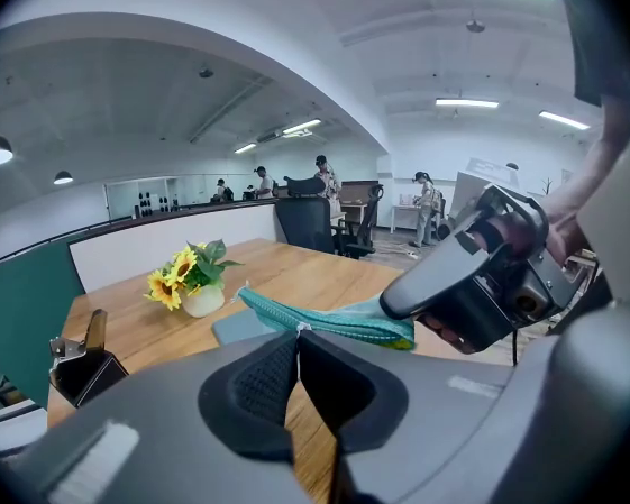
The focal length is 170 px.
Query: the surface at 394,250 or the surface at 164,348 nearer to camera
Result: The closer one is the surface at 164,348.
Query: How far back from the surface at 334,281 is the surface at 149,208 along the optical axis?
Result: It's 3.321 m farther away.
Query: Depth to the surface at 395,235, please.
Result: 4.170 m.
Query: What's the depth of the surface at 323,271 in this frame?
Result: Roughly 0.618 m from the viewpoint.
